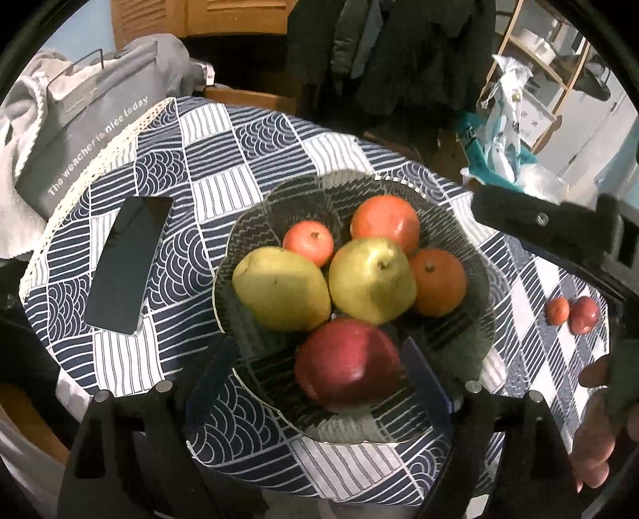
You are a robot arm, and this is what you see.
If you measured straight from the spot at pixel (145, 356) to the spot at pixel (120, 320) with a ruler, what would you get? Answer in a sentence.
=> In the real scene, the spot at pixel (145, 356) and the spot at pixel (120, 320) are separated by 4.4 centimetres, point to point.
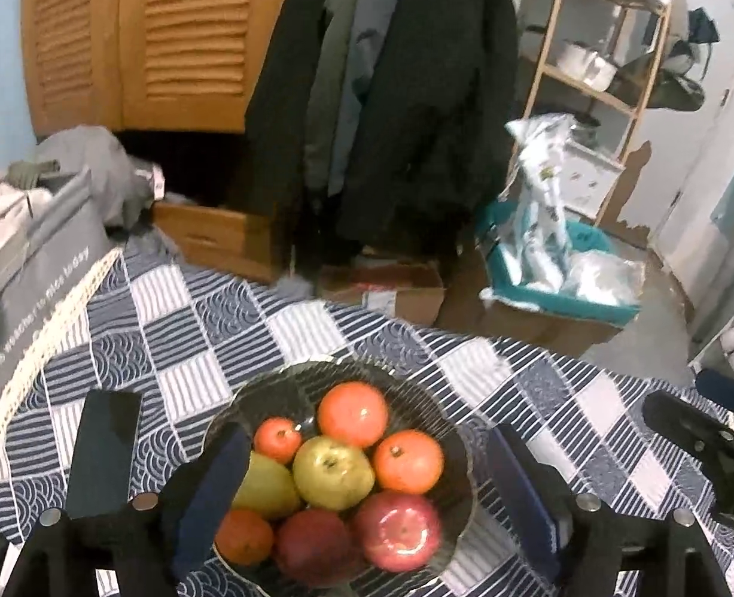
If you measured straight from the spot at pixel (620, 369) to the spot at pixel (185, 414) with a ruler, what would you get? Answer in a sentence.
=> In the real scene, the spot at pixel (620, 369) and the spot at pixel (185, 414) are separated by 124.6 centimetres, point to point.
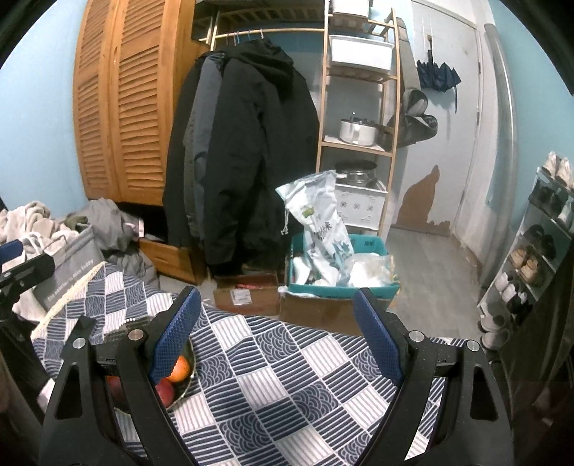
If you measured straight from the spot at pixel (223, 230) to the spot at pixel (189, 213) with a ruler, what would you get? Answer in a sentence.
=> In the real scene, the spot at pixel (223, 230) and the spot at pixel (189, 213) are separated by 14.6 centimetres, point to point.
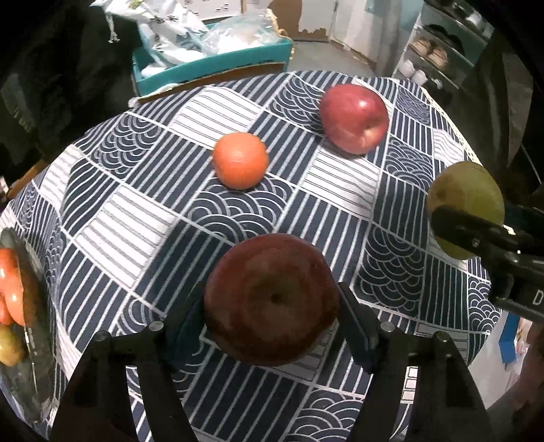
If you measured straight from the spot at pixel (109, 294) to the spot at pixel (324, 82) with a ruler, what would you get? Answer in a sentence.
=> In the real scene, the spot at pixel (109, 294) and the spot at pixel (324, 82) are separated by 33.3 centimetres, point to point.
